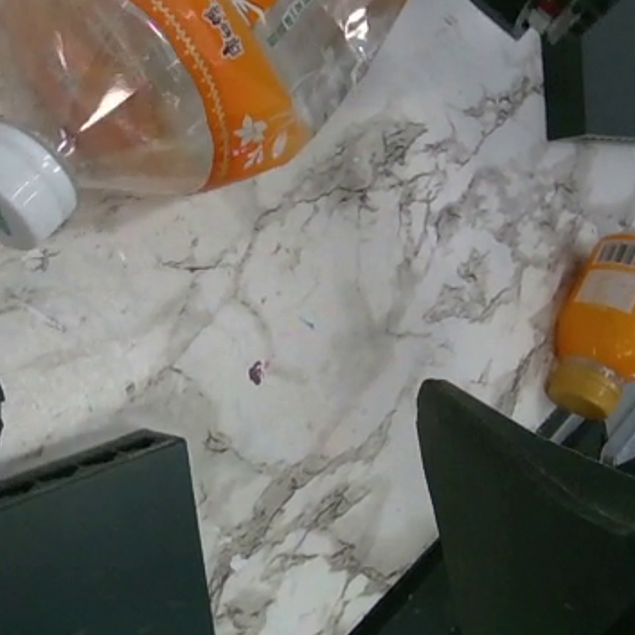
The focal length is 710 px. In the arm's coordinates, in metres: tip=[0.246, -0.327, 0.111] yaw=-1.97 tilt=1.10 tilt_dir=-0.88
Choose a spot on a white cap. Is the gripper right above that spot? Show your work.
White cap: at (13, 186)
Going straight down, the gripper lands at: (11, 375)
Gap right in the image ~ -0.028 m
Gap up in the image ~ 0.046 m
Image right, in the arm's axes = (cos(yaw), sin(yaw)) = (cos(-1.97), sin(-1.97)) = (-0.389, -0.921)
Image up, in the arm's axes = (-sin(yaw), cos(yaw)) = (0.921, -0.389)
Move = gap right * image right + gap up * image up = -0.028 * (-0.389, -0.921) + 0.046 * (0.921, -0.389) = (0.053, 0.008) m
Goal = tip + move = (0.246, -0.327) + (0.053, 0.008) = (0.299, -0.319) m
Distance to move = sqrt(0.053**2 + 0.008**2) = 0.054 m
Lined up (within 0.02 m)? 0.054 >= 0.02, so no
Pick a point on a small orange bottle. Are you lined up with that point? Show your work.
Small orange bottle: at (621, 306)
Going straight down, the gripper lands at: (11, 375)
Gap right in the image ~ 0.372 m
Gap up in the image ~ 0.029 m
Image right, in the arm's axes = (cos(yaw), sin(yaw)) = (cos(-1.97), sin(-1.97)) = (-0.389, -0.921)
Image up, in the arm's axes = (-sin(yaw), cos(yaw)) = (0.921, -0.389)
Move = gap right * image right + gap up * image up = 0.372 * (-0.389, -0.921) + 0.029 * (0.921, -0.389) = (-0.118, -0.354) m
Goal = tip + move = (0.246, -0.327) + (-0.118, -0.354) = (0.128, -0.681) m
Distance to move = sqrt((-0.118)**2 + (-0.354)**2) = 0.373 m
Lined up (within 0.02 m)? 0.373 >= 0.02, so no
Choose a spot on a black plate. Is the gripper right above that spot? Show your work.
Black plate: at (81, 549)
Going straight down, the gripper lands at: (11, 375)
Gap right in the image ~ 0.013 m
Gap up in the image ~ -0.052 m
Image right, in the arm's axes = (cos(yaw), sin(yaw)) = (cos(-1.97), sin(-1.97)) = (-0.389, -0.921)
Image up, in the arm's axes = (-sin(yaw), cos(yaw)) = (0.921, -0.389)
Move = gap right * image right + gap up * image up = 0.013 * (-0.389, -0.921) + (-0.052) * (0.921, -0.389) = (-0.053, 0.008) m
Goal = tip + move = (0.246, -0.327) + (-0.053, 0.008) = (0.193, -0.319) m
Distance to move = sqrt((-0.053)**2 + 0.008**2) = 0.054 m
Lined up (within 0.02 m)? 0.054 >= 0.02, so no
